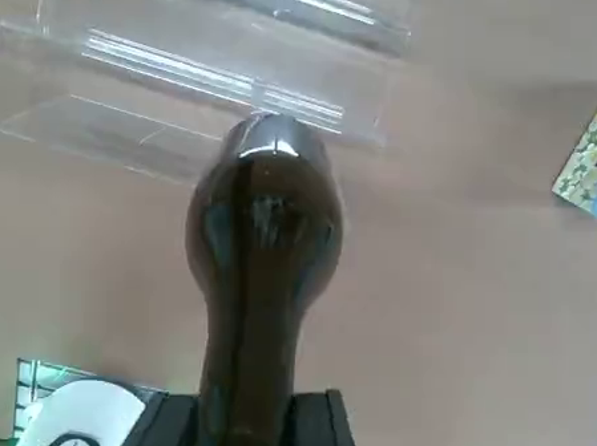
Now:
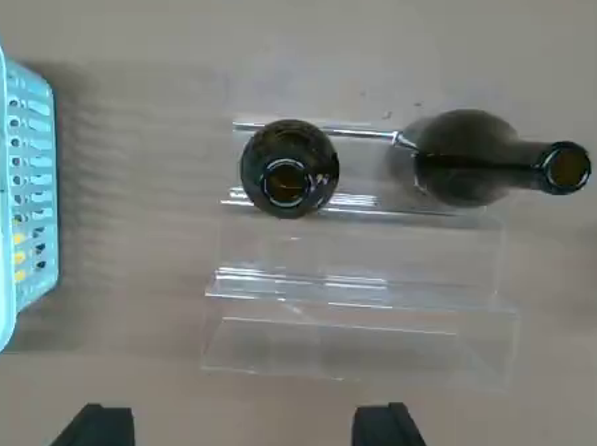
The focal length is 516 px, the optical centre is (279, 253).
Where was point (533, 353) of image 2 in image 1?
[413, 215]
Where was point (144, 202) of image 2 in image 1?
out of view
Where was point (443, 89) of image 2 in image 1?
out of view
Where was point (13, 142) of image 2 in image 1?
out of view
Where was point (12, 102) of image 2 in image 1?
out of view
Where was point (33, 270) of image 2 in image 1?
out of view
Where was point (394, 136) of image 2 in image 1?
out of view
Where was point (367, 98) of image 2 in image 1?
out of view
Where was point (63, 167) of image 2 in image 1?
out of view
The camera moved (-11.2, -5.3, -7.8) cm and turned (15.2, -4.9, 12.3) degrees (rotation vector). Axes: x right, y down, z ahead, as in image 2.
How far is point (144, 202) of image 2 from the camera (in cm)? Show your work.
Match in image 1: out of view, so can't triangulate
Depth by eye ≈ 60.6 cm
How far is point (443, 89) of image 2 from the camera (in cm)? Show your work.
Match in image 1: out of view, so can't triangulate
Depth by eye ≈ 57.3 cm
